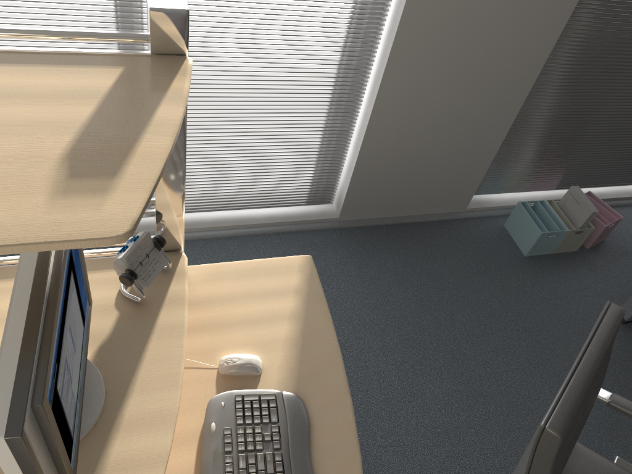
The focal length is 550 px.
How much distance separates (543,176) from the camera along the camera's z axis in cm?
327

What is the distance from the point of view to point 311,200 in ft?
9.41

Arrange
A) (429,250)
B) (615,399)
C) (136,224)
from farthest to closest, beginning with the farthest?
(429,250)
(615,399)
(136,224)

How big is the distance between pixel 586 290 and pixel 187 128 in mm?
2250

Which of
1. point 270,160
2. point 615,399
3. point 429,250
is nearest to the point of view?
point 615,399

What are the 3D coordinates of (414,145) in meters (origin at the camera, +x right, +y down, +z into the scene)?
(0.48, -0.45, 2.68)

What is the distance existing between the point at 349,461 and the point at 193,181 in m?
1.58

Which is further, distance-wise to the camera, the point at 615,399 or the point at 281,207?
the point at 281,207

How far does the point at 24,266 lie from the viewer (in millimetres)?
901

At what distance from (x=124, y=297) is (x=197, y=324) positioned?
0.24 metres

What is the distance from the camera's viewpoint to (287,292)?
166cm

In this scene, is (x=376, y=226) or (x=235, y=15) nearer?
(x=235, y=15)

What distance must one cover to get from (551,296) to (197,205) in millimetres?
1897

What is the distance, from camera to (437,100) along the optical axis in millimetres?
2504

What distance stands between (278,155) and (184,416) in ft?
4.85

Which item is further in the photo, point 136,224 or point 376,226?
point 376,226

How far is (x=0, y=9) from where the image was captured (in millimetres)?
1779

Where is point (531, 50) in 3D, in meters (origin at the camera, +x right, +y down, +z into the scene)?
(0.96, -0.83, 2.44)

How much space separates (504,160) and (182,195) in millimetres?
2229

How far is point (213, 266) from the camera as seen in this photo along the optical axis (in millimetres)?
1677

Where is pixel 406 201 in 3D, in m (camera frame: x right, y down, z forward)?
(0.49, -0.19, 2.98)

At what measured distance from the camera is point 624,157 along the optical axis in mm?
3356

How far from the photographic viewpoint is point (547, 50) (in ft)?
8.07
